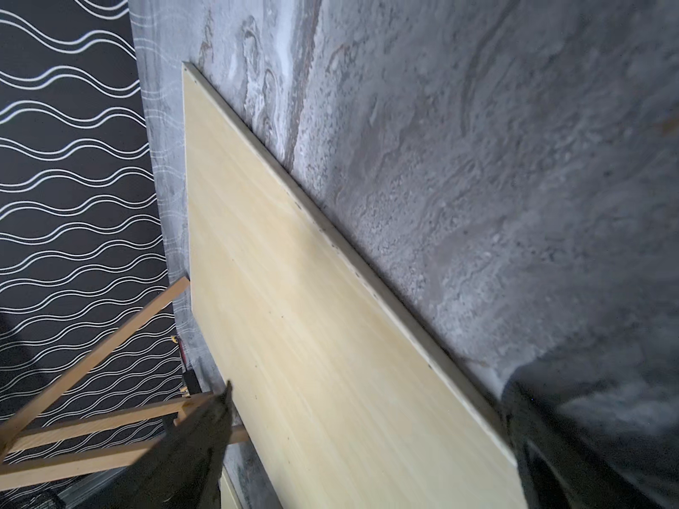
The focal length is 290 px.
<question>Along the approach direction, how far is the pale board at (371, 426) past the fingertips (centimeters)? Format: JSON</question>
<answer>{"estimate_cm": 3.0}</answer>
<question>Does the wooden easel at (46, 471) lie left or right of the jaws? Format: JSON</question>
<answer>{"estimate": "left"}</answer>
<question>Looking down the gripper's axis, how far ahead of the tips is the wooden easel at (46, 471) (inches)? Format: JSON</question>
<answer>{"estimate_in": 3.5}</answer>
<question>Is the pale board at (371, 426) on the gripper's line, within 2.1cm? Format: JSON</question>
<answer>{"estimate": false}</answer>
